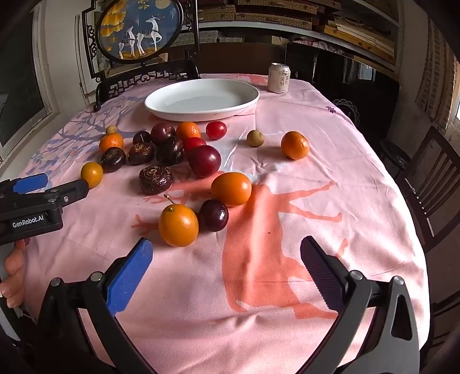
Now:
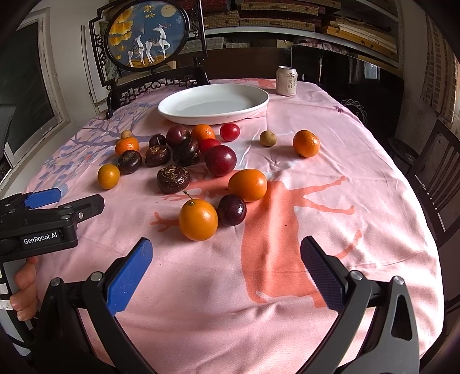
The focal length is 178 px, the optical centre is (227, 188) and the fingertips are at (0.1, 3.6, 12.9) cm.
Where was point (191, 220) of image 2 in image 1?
[171, 226]
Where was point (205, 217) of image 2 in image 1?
[184, 224]
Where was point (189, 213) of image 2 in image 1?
[168, 219]
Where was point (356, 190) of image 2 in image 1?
[344, 196]
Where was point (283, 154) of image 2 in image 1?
[270, 156]
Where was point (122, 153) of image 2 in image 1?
[105, 150]
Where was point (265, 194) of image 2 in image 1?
[249, 199]
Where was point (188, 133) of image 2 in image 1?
[173, 130]
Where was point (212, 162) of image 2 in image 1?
[195, 162]
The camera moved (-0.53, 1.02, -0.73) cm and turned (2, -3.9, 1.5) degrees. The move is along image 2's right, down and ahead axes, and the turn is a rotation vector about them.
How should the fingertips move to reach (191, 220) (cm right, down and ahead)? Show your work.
Same point in image 1: (171, 226)
Lens distortion: too large to triangulate
Estimated depth ≈ 14.1 cm
Right of the camera = (x − centre x) × depth / focal length = (191 − 227) × 14.1 / 178 = -2.9 cm
Down from the camera = (y − centre y) × depth / focal length = (220 − 188) × 14.1 / 178 = 2.5 cm
Offset = (right, down, depth) − fingertips = (-2.9, 2.5, 14.1) − (0.1, 3.6, 12.9) = (-3.0, -1.1, 1.2) cm
Between the fingers? maybe
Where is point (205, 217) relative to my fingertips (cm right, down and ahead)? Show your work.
Same point in image 1: (184, 224)
Lens distortion: small
Corrected for the turn = (184, 224) rotated by (-2, 3.9, -1.5) degrees = (197, 231)
Parallax in y = 231 − 217 = 14 px
Pixels from centre = 231 − 188 = 43 px
Depth = (focal length × move down − pixels from centre × move ahead) / parallax = (178 × 1.02 − 43 × (-0.73)) / 14 = (181.56 − (-31.39)) / 14 = 212.95 / 14 = 15.2 cm
Right of the camera ≈ -2.0 cm
Down from the camera ≈ 2.6 cm
Offset = (right, down, depth) − fingertips = (-2.0, 2.6, 15.2) − (0.1, 3.6, 12.9) = (-2.1, -1.0, 2.3) cm
Between the fingers? no
